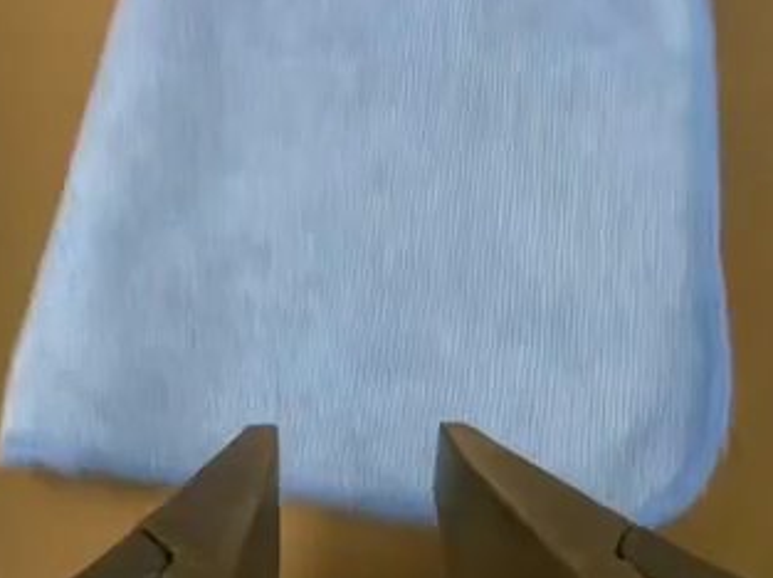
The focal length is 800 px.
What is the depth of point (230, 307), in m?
0.172
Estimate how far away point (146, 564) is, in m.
0.067
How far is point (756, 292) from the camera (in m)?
0.169
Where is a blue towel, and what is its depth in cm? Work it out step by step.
Location: (388, 230)
Endpoints: (65, 198), (717, 198)
Size in pixels = 717 − 65 = 652 px
Physical size ≈ 14.4 cm
Depth = focal length × physical size ÷ size in pixels = 800 × 14.4 ÷ 652 = 17.7 cm
